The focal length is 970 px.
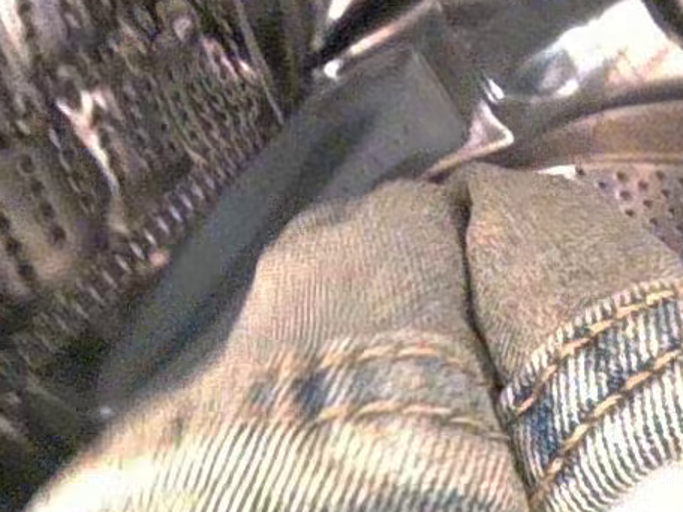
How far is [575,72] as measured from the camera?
50.0cm

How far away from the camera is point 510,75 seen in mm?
510

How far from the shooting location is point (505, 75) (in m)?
0.510

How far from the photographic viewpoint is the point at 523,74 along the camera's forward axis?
0.508 meters

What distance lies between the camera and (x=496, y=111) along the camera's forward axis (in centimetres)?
51.8

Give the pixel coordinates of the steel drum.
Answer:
(53,90)

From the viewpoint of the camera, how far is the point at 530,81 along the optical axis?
508 millimetres

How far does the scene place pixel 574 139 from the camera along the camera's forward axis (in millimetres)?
516

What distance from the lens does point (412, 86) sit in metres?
0.507
